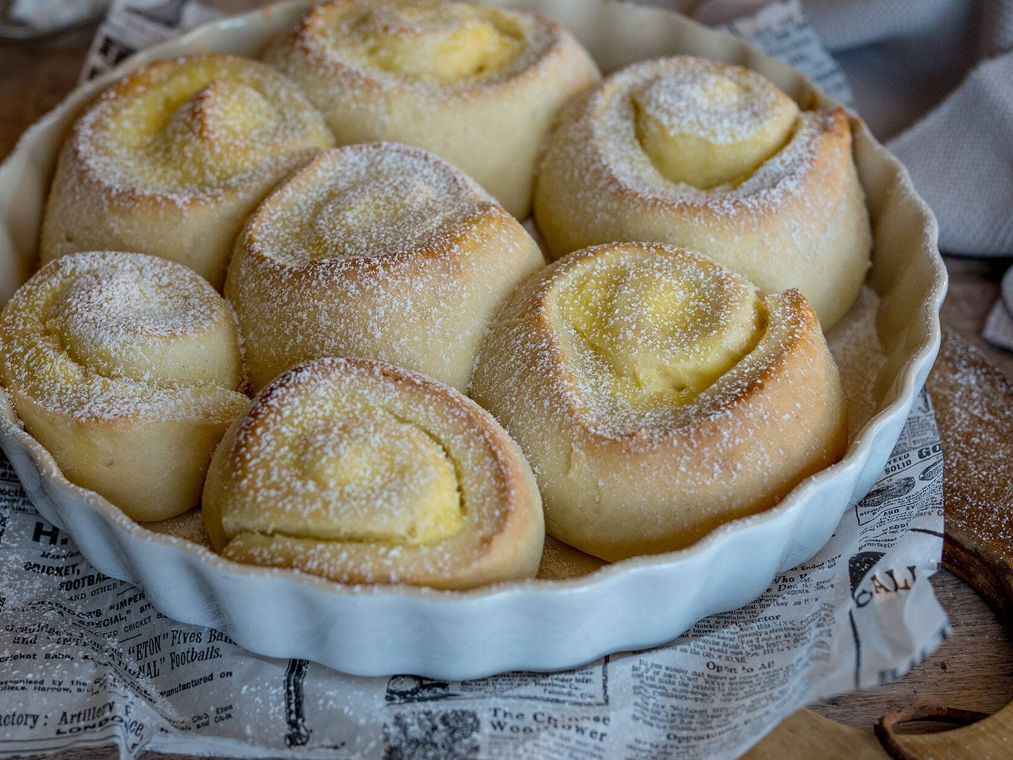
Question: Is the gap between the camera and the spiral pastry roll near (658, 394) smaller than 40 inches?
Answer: Yes

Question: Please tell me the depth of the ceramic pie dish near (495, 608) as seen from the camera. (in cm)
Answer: Somewhere near 40.7 centimetres.

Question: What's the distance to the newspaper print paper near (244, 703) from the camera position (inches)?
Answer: 17.1 inches.

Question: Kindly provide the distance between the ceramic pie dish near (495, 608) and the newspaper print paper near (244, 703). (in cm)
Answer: About 7.7 centimetres, straight-line.

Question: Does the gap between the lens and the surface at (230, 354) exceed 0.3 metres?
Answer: Yes

